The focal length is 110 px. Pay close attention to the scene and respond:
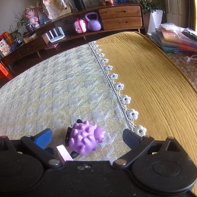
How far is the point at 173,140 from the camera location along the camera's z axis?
77 millimetres

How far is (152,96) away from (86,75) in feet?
0.54

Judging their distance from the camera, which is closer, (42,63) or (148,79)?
(148,79)

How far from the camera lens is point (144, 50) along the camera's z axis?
0.984 ft

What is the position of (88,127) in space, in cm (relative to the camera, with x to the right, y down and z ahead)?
(-1.3, 4.1, 15.3)

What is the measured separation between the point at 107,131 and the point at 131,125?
42mm

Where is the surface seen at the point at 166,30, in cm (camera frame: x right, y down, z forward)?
(23.3, -22.7, 27.6)

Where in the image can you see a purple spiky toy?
[85,141]

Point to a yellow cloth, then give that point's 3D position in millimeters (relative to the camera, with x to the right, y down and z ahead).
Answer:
(158,91), at (125, -16, 210)

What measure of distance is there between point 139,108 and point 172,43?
0.25 metres

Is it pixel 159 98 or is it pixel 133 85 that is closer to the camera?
pixel 159 98

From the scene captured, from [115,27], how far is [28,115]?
1.38 meters

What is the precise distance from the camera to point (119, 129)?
0.18m

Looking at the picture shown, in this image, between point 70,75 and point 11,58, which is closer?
point 70,75

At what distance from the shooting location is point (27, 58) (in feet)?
5.65

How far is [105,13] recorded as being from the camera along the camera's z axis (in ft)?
3.46

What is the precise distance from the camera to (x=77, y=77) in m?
0.29

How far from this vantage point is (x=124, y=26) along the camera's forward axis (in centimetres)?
116.6

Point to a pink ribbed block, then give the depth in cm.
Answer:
(63, 153), 13.9 cm

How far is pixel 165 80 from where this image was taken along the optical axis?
0.726ft
